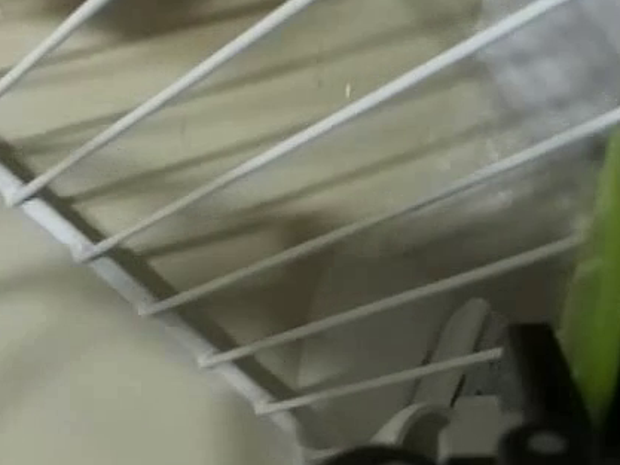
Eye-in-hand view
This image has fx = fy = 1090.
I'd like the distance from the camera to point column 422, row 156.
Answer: 48.4 cm or so.
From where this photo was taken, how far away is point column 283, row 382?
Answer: It's 39.0 cm away.
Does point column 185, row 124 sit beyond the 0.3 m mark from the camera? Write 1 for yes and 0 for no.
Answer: 1
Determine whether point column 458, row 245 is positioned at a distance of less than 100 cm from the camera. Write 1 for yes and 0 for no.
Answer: 1
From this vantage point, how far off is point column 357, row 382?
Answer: About 41.2 cm from the camera.
